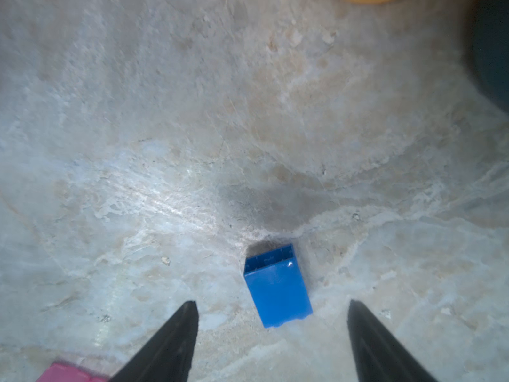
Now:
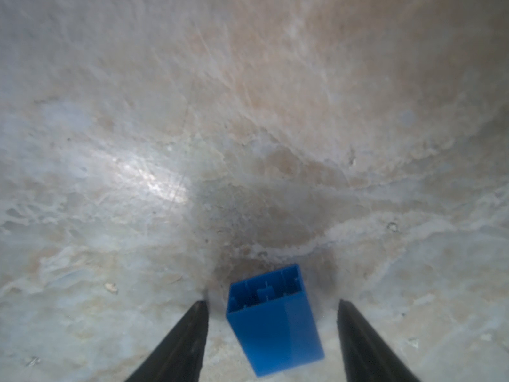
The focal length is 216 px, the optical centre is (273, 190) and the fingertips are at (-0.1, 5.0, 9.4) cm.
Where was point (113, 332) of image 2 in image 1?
[162, 296]
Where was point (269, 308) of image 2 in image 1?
[272, 270]
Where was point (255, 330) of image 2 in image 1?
[263, 288]
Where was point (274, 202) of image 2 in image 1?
[275, 199]
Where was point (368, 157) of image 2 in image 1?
[334, 169]
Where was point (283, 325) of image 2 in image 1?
[282, 284]
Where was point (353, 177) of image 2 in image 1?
[325, 182]
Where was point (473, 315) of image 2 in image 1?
[430, 290]
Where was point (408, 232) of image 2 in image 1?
[368, 221]
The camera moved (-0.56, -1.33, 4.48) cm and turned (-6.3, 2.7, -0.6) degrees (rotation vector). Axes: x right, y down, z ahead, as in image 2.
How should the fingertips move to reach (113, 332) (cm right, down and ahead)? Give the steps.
In image 1: (162, 296)
Lens distortion: small
Corrected for the turn = (162, 296) rotated by (6.3, -2.7, 0.6) degrees = (153, 269)
Shift in y = 269 - 332 = -63 px
Pixels from centre = 269 - 190 = 79 px
Depth = (focal length * move down - pixels from centre * move ahead) / shift = (216 * (-1.33) - 79 * 4.48) / (-63) = (-287.28 - 353.92) / (-63) = -641.2 / (-63) = 10.2 cm
Right of the camera ~ -7.6 cm
Down from the camera ~ 6.3 cm
From the fingertips = (right, down, depth) - fingertips = (-7.6, 6.3, 10.2) - (-0.1, 5.0, 9.4) = (-7.5, 1.3, 0.8) cm
If I closed now, would that point be between the fingertips? no
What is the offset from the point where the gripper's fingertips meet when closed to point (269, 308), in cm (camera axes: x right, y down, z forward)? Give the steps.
In image 1: (272, 270)
Lens distortion: small
Corrected for the turn = (272, 270) rotated by (6.3, -2.7, 0.6) degrees = (261, 244)
Shift in y = 244 - 308 = -64 px
Pixels from centre = 244 - 190 = 54 px
Depth = (focal length * move down - pixels from centre * move ahead) / shift = (216 * (-1.33) - 54 * 4.48) / (-64) = (-287.28 - 241.92) / (-64) = -529.2 / (-64) = 8.3 cm
Right of the camera ~ -0.1 cm
Down from the camera ~ 4.2 cm
From the fingertips = (right, down, depth) - fingertips = (-0.1, 4.2, 8.3) - (-0.1, 5.0, 9.4) = (0.0, -0.8, -1.1) cm
If I closed now, would that point be between the fingertips? maybe
